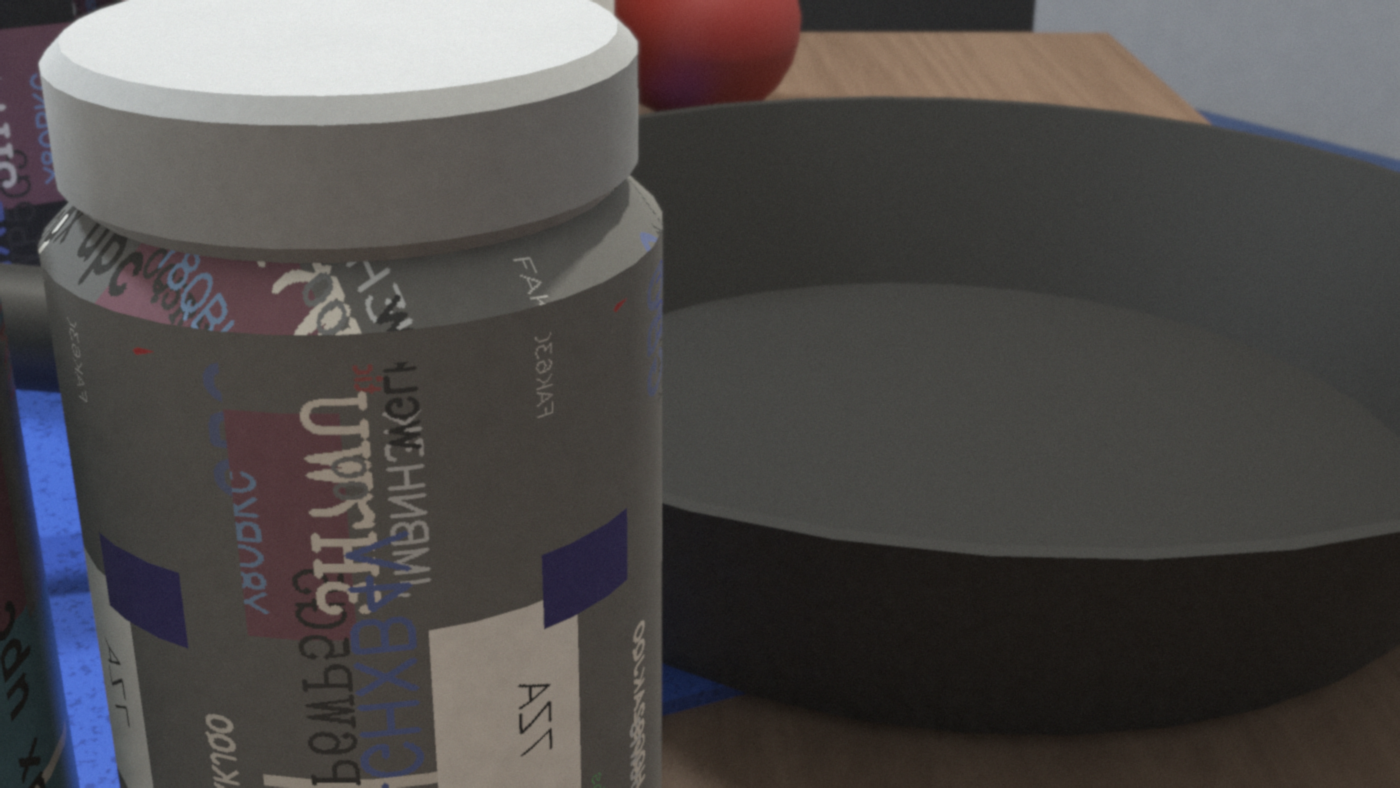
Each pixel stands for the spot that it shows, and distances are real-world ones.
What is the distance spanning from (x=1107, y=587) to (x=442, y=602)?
10.9 cm

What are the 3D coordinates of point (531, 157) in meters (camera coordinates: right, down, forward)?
(-0.015, -0.021, 0.158)

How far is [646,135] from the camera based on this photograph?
0.432 meters

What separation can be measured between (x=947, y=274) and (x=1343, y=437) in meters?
0.114

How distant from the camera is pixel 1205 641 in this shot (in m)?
0.256

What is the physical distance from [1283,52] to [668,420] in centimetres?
381.0

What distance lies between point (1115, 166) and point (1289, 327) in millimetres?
62

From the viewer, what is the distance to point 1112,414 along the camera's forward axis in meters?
0.375

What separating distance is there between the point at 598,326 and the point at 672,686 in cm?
13.1

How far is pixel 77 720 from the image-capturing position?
276mm

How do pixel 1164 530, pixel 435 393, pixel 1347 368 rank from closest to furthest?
pixel 435 393 → pixel 1164 530 → pixel 1347 368

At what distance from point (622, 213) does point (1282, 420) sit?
0.783 ft

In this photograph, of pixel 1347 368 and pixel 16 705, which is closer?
pixel 16 705

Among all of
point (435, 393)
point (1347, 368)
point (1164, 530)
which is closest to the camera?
point (435, 393)

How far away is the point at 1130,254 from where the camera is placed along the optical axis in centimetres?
43.3

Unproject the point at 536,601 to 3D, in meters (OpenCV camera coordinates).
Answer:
(-0.016, 0.020, 0.172)

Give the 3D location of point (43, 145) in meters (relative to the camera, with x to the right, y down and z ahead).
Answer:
(-0.141, -0.053, 0.380)

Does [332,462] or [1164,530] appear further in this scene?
[1164,530]

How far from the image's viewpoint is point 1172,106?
63.1 cm

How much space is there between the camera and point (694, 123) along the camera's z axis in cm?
43.8

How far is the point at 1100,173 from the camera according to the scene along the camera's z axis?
17.31 inches

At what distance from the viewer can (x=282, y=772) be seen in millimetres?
173

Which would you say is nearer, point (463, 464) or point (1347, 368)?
point (463, 464)
